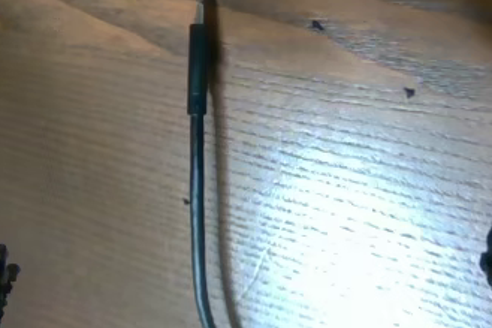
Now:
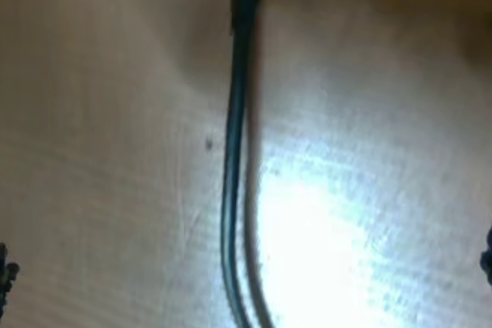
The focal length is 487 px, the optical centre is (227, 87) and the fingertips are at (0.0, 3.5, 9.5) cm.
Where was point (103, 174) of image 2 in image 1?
[102, 224]
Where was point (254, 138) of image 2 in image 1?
[223, 196]
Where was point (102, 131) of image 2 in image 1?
[98, 188]
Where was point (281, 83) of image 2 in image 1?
[242, 148]
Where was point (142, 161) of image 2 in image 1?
[133, 213]
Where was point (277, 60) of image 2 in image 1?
[237, 129]
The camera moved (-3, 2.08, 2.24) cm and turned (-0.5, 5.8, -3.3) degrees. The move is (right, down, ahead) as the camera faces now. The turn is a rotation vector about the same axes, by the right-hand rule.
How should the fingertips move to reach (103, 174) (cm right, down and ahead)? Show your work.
In image 1: (102, 224)
Lens distortion: small
Corrected for the turn = (102, 224) rotated by (0.5, -5.8, 3.3) degrees = (40, 215)
Disparity in x = 40 - 103 = -63 px
Pixels from centre = 40 - 227 = -187 px
Depth = (focal length * move right - pixels from centre * move ahead) / disparity = (487 * (-3) - (-187) * 2.24) / (-63) = (-1461 - (-418.88)) / (-63) = -1042.12 / (-63) = 16.5 cm
Right of the camera = (x - centre x) * depth / focal length = (103 - 227) * 16.5 / 487 = -4.2 cm
Down from the camera = (y - centre y) * depth / focal length = (174 - 87) * 16.5 / 487 = 2.9 cm
Offset = (right, down, depth) - fingertips = (-4.2, 2.9, 16.5) - (0.0, 3.5, 9.5) = (-4.2, -0.6, 7.0) cm
If I closed now, would that point be between the fingertips? no
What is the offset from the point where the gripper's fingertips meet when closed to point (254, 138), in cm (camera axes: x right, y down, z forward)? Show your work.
In image 1: (223, 196)
Lens distortion: small
Corrected for the turn = (223, 196) rotated by (0.5, -5.8, 3.3) degrees = (167, 190)
Disparity in x = 167 - 254 = -87 px
Pixels from centre = 167 - 227 = -60 px
Depth = (focal length * move right - pixels from centre * move ahead) / disparity = (487 * (-3) - (-60) * 2.24) / (-87) = (-1461 - (-134.4)) / (-87) = -1326.6 / (-87) = 15.2 cm
Right of the camera = (x - centre x) * depth / focal length = (254 - 227) * 15.2 / 487 = 0.8 cm
Down from the camera = (y - centre y) * depth / focal length = (138 - 87) * 15.2 / 487 = 1.6 cm
Offset = (right, down, depth) - fingertips = (0.8, 1.6, 15.2) - (0.0, 3.5, 9.5) = (0.8, -1.9, 5.7) cm
If I closed now, would that point be between the fingertips? no
